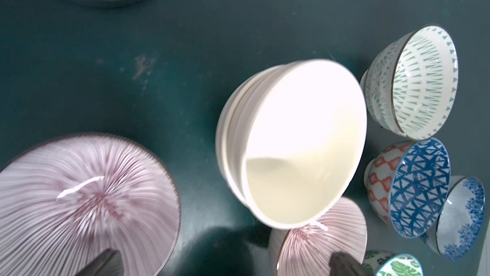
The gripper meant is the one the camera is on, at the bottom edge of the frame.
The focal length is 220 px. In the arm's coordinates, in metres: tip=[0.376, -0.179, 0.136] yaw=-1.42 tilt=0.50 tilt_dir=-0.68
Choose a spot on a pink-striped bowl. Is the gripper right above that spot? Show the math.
Pink-striped bowl: pixel (301, 248)
Spot straight below the gripper: (178, 180)
Gap right in the picture ≈ 0.125 m
Gap up in the picture ≈ -0.078 m
Picture right, in the arm's axes = (cos(yaw), sin(yaw)) = (cos(-1.42), sin(-1.42)) = (0.150, -0.989)
Picture up, in the arm's axes = (-sin(yaw), cos(yaw)) = (0.989, 0.150)
Move = gap right × picture right + gap up × picture up = 0.125 × (0.150, -0.989) + (-0.078) × (0.989, 0.150) = (-0.058, -0.135) m
Goal = tip + move = (0.376, -0.179) + (-0.058, -0.135) = (0.318, -0.314) m
Length of the move = √((-0.058)² + (-0.135)²) = 0.147 m
Lined up (within 0.02 m)? 0.147 ≥ 0.02, so no
